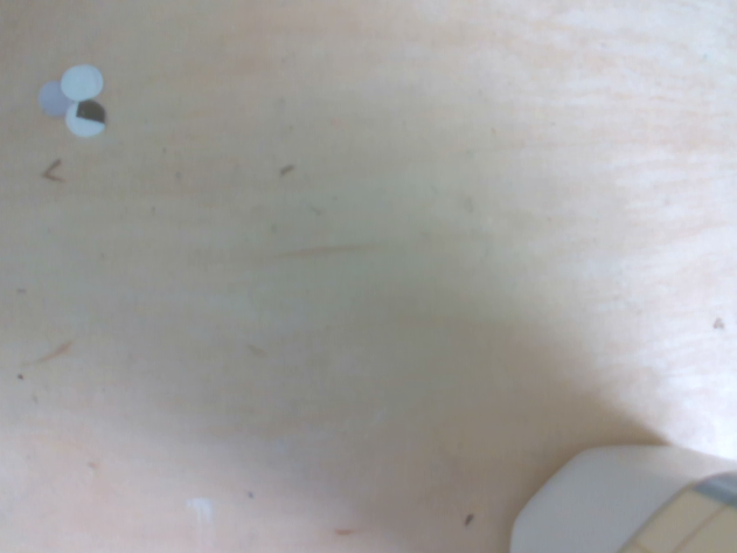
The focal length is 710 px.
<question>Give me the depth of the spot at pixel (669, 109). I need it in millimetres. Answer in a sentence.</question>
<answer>The spot at pixel (669, 109) sits about 167mm away.</answer>
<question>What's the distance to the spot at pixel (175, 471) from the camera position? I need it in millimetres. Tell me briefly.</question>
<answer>Around 162mm.</answer>
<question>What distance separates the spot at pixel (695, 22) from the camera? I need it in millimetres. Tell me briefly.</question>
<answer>166mm or so.</answer>
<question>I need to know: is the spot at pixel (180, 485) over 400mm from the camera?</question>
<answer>nope</answer>
